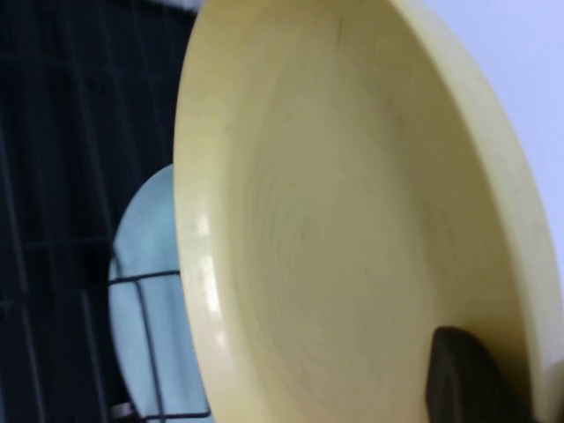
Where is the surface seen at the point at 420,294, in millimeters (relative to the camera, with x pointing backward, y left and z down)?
(-142, -37, 19)

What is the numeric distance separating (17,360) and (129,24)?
25.8 cm

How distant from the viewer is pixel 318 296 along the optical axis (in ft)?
0.63

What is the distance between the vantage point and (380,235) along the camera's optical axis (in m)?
0.16

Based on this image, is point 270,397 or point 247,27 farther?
point 270,397

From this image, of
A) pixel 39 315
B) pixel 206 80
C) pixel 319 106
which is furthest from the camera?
pixel 39 315

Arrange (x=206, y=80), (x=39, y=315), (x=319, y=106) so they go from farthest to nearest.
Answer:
(x=39, y=315), (x=206, y=80), (x=319, y=106)

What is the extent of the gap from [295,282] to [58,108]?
247mm

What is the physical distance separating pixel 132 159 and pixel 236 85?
0.712ft

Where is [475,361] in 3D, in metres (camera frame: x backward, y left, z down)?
(-0.097, -0.035, 0.025)

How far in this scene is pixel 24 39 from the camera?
1.178 feet

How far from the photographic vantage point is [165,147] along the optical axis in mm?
415

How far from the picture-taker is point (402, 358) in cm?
15.4

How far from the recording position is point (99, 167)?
1.231ft

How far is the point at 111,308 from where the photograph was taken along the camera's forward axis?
1.139 ft

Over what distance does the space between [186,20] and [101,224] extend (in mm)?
199

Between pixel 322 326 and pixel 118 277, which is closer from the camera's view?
pixel 322 326

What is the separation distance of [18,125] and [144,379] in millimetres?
180

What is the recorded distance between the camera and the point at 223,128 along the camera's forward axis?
214 mm

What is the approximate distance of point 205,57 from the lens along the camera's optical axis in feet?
0.64

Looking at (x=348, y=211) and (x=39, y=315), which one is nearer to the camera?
(x=348, y=211)

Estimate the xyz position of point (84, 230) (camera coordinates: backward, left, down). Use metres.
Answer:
(-0.358, 0.131, 0.005)

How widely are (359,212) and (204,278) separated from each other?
0.309 feet
